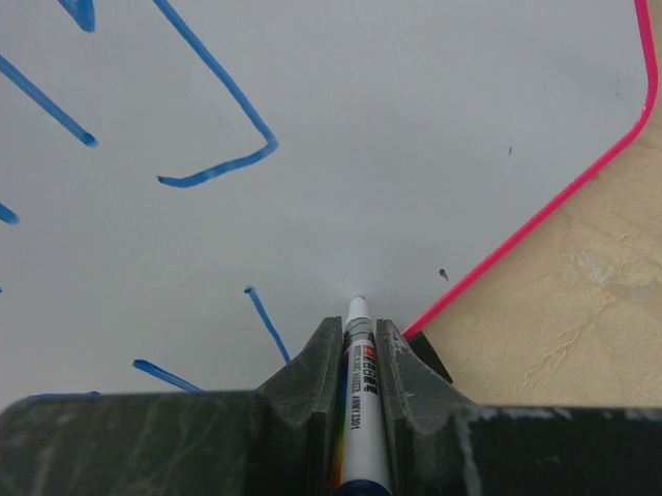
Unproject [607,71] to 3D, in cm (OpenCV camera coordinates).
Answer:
(12.3, -7.8, 18.9)

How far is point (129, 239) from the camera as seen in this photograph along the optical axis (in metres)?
0.149

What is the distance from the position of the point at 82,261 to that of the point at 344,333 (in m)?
0.086

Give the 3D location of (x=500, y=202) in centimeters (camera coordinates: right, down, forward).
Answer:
(7.5, -2.0, 19.3)

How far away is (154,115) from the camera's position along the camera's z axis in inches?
5.44

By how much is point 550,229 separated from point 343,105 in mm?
135

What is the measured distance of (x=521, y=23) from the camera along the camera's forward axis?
0.167 metres

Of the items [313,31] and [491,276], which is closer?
[313,31]

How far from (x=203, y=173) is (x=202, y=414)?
0.123 m

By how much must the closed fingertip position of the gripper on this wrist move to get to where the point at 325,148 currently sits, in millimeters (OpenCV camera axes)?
(-12, -63, 12)

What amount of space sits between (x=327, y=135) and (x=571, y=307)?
0.145 m

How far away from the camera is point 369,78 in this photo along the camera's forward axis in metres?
0.155

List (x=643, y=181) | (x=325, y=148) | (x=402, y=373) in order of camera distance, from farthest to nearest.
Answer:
(x=643, y=181) → (x=325, y=148) → (x=402, y=373)

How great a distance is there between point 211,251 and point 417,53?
3.95 inches

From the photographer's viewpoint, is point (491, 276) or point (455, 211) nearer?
point (455, 211)

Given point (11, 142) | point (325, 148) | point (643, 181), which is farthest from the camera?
point (643, 181)

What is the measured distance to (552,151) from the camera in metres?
0.193

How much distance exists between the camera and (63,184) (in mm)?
137

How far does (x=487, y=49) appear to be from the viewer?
16.6 cm

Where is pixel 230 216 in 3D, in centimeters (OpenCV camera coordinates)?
(-3.4, -1.1, 15.6)

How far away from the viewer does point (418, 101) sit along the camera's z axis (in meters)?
0.164

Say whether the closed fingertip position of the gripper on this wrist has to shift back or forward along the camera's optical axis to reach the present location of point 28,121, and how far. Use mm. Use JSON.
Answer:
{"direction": "back", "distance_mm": 19}

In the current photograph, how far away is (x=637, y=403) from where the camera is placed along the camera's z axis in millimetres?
188

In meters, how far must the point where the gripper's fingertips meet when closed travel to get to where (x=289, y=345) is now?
0.046

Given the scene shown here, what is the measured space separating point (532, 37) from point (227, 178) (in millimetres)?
129

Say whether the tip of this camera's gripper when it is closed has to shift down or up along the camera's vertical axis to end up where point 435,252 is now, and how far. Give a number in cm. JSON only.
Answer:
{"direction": "up", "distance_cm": 2.6}
